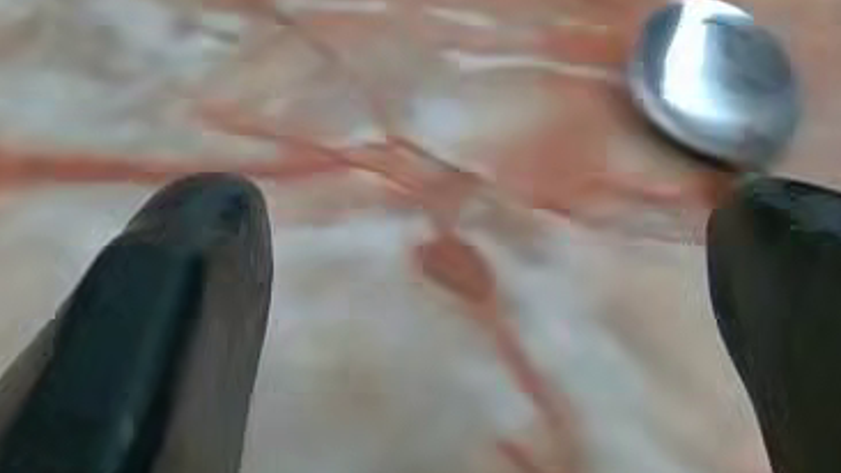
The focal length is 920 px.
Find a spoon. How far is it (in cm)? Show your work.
Pixel: (708, 72)
Edges: (637, 48), (797, 112)
Span in pixels = sqrt((797 - 637)**2 + (112 - 48)**2) = 172 px
Physical span ~ 4.1 cm
Depth = focal length * physical span / span in pixels = 920 * 4.1 / 172 = 21.9 cm
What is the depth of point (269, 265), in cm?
11.0
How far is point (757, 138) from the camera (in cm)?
21.2
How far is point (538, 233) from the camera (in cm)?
18.9
